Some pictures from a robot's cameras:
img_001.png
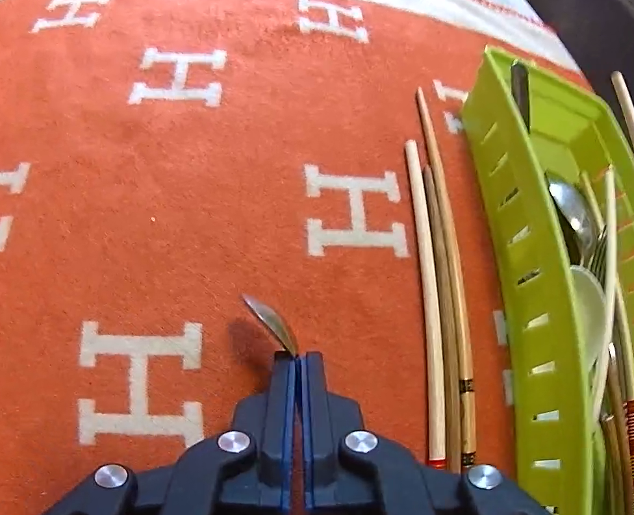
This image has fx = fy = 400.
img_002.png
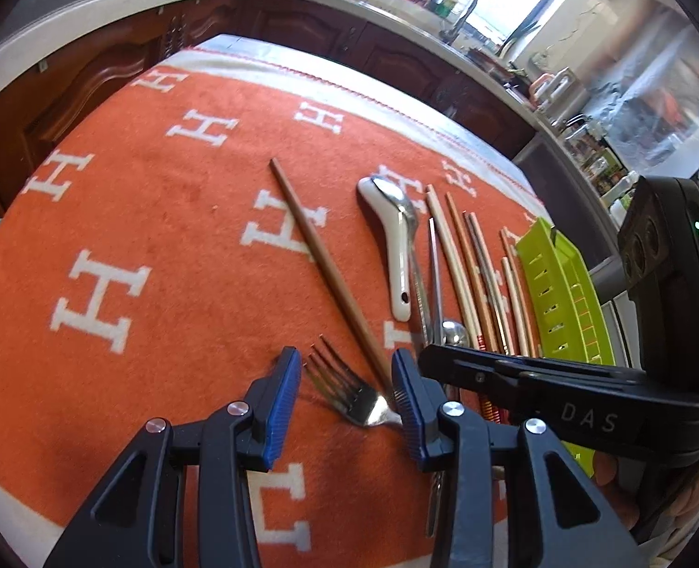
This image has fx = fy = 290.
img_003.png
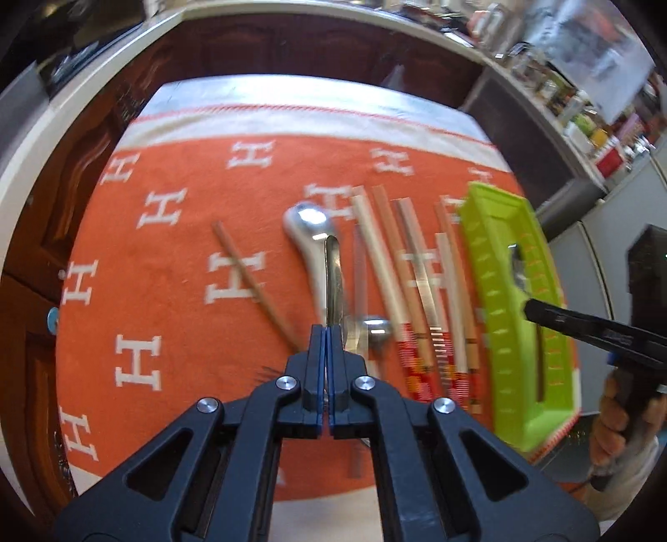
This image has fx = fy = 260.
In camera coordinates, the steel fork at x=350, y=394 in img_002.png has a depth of 132 millimetres.
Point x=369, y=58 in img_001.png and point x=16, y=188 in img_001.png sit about 208 millimetres from each other.
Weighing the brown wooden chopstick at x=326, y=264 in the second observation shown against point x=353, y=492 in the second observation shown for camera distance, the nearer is point x=353, y=492 in the second observation shown.
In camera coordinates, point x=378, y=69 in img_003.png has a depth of 721 millimetres.
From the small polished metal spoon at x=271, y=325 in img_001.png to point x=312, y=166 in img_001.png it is 80 millimetres.
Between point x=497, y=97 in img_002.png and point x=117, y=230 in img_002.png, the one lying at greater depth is point x=497, y=97 in img_002.png.
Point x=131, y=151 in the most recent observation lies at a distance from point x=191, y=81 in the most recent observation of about 212 millimetres.
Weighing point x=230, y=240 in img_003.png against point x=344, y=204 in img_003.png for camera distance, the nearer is point x=230, y=240 in img_003.png.
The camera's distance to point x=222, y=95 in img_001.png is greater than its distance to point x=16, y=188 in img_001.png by 45 millimetres.
